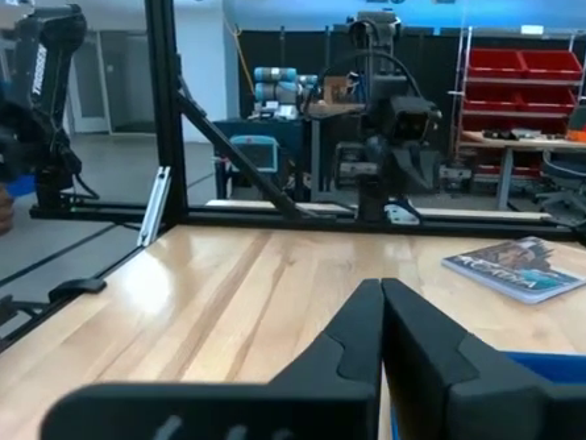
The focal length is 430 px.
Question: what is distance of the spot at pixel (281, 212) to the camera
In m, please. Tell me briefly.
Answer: Depth: 0.764 m.

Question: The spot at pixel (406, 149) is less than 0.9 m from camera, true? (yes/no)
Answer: yes

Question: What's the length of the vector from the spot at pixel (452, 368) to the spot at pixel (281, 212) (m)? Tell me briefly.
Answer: Roughly 0.707 m.

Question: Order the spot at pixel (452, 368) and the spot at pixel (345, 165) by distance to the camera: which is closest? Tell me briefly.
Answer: The nearer one is the spot at pixel (452, 368).

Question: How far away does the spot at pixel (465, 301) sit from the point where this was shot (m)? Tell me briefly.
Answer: Looks like 0.500 m.

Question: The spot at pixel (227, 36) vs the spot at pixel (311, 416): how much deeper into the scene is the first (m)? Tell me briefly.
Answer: Just about 4.732 m.

